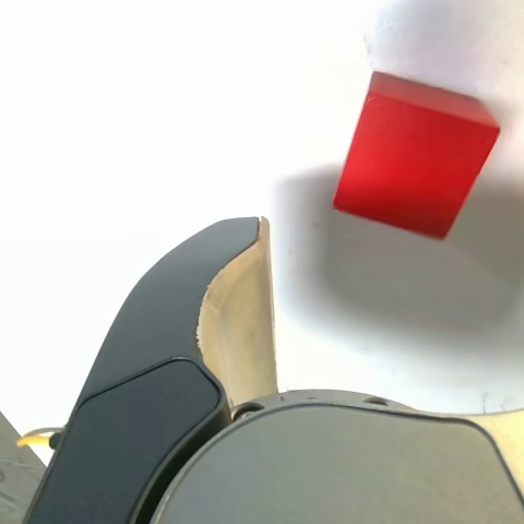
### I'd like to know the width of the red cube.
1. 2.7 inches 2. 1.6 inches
2

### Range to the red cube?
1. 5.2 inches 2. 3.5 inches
1

